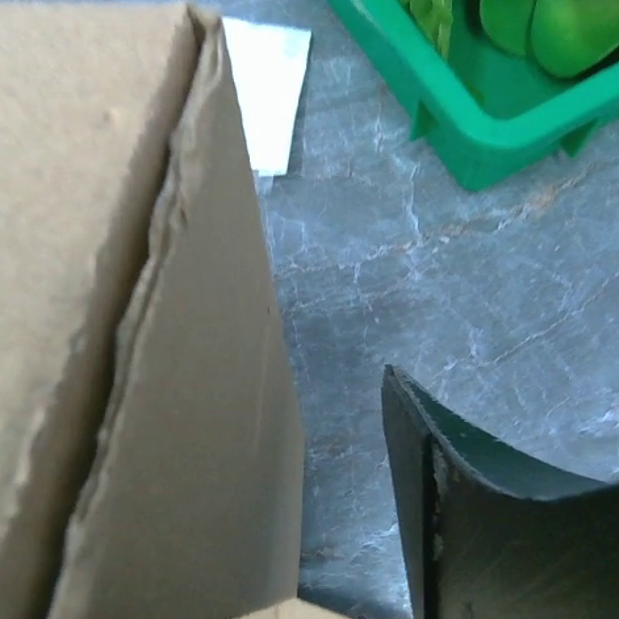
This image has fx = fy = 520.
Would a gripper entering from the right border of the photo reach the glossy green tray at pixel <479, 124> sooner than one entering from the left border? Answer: yes
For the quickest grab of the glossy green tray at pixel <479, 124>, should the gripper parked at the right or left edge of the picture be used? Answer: right
